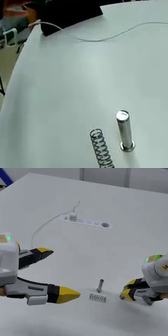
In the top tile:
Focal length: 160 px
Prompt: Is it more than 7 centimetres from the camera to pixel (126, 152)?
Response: Yes.

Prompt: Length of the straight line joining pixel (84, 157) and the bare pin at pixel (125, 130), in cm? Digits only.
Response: 6.7

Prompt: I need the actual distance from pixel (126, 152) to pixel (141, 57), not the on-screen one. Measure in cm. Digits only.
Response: 19.9

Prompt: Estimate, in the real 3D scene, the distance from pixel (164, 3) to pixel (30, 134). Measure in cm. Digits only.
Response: 75.8

